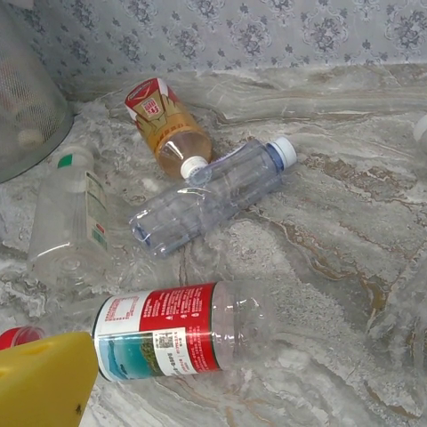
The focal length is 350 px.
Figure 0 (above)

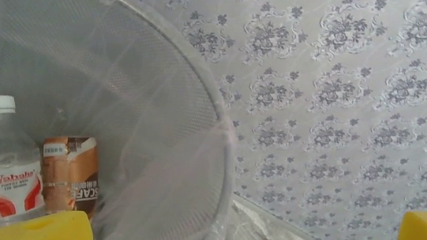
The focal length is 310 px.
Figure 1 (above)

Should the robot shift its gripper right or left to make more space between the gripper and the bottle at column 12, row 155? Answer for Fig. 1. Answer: right
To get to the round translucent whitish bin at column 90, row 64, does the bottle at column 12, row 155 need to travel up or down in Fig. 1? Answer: up
